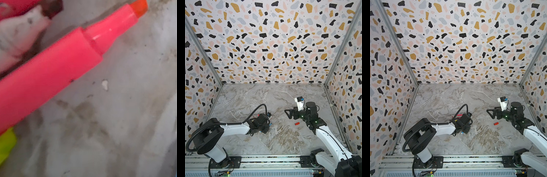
The point at (172, 32) has a depth from the camera of 9.7 cm.
Seen from the camera, the point at (31, 145) lies at a depth of 11.5 cm.
The distance between the lens and the point at (168, 38) is 9.8 cm.
From where the picture was taken, the point at (115, 27) is about 9.5 cm away.
The segment joining the point at (115, 27) and the point at (31, 145) has a length of 5.5 cm.
